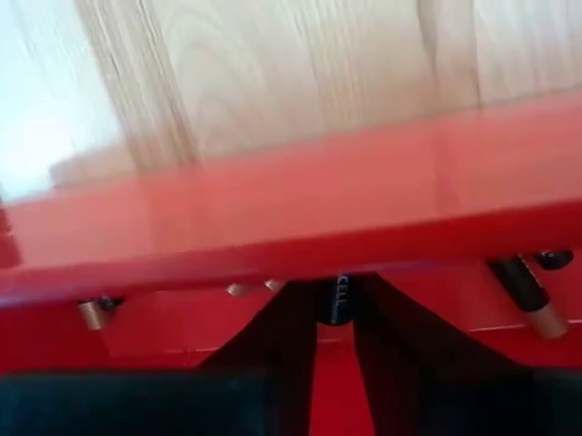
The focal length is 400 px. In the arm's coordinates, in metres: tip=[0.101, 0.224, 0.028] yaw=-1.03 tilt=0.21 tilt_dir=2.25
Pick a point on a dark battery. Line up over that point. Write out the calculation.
Dark battery: pixel (336, 300)
Where the gripper would land: (338, 283)
Offset right in the picture ≈ 0.000 m
Offset up in the picture ≈ 0.002 m
Picture right, in the arm's axes = (cos(yaw), sin(yaw)) = (cos(-1.03), sin(-1.03)) = (0.515, -0.857)
Picture up, in the arm's axes = (-sin(yaw), cos(yaw)) = (0.857, 0.515)
Move = offset right * picture right + offset up * picture up = 0.000 * (0.515, -0.857) + 0.002 * (0.857, 0.515) = (0.002, 0.001) m
Goal = tip + move = (0.101, 0.224) + (0.002, 0.001) = (0.103, 0.225) m
Distance to move = sqrt(0.002^2 + 0.001^2) = 0.002 m
Already lined up (within 0.02 m)? 0.002 < 0.02, so yes
